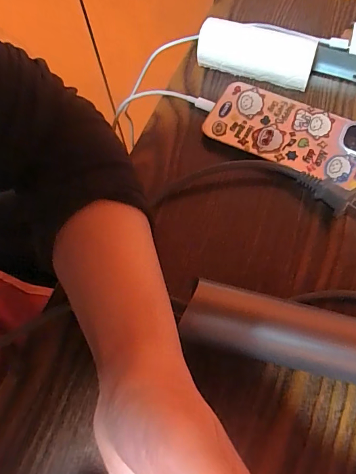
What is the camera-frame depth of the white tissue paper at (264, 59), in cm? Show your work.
Edges: (197, 39), (312, 66)
True span parallel to the image plane ≈ 10.2 cm
Span in the image = √((312 - 197)² + (66 - 39)²) = 118 px
Focal length ≈ 380 px
Depth = focal length · true span / span in the image = 380 · 10.2 / 118 = 32.8 cm
